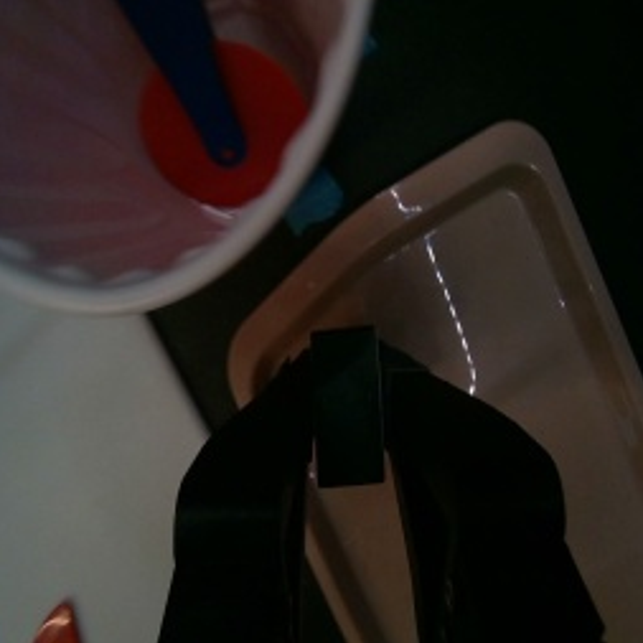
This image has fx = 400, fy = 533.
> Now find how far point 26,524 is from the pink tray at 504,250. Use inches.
about 9.2 inches
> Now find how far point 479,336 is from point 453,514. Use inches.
about 4.1 inches
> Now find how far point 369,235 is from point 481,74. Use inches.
about 2.6 inches
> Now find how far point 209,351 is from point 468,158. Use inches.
about 4.8 inches
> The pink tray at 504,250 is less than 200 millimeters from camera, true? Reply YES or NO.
YES
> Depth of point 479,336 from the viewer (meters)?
about 0.167 meters
